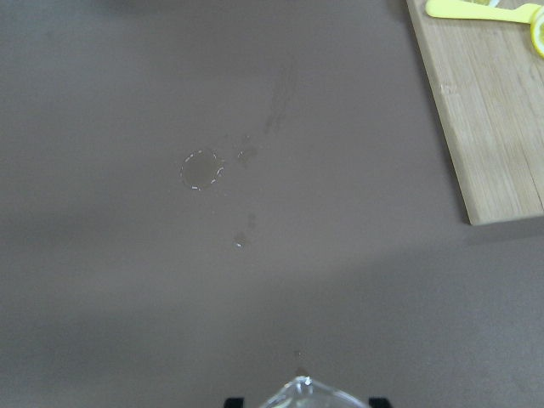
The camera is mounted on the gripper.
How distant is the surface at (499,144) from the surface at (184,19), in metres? Roughly 0.37 m
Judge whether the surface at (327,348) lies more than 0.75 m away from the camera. Nope
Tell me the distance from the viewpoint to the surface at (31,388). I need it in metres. Roughly 0.35 m
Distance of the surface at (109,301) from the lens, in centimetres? Roughly 37 cm
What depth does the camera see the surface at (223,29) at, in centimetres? Roughly 46 cm
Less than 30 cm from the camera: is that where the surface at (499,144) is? Nope
